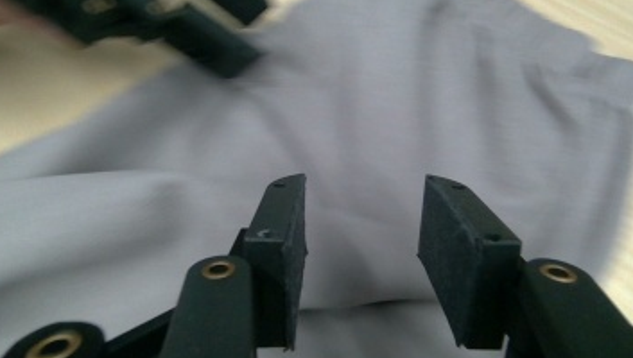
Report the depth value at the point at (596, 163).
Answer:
About 18.3 centimeters
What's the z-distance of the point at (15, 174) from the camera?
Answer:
About 17.2 centimeters
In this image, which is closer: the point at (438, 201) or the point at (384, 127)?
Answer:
The point at (438, 201)
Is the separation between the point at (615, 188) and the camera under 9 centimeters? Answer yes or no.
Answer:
No
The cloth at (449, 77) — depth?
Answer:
About 20.4 centimeters
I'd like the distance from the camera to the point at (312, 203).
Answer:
About 17.0 centimeters
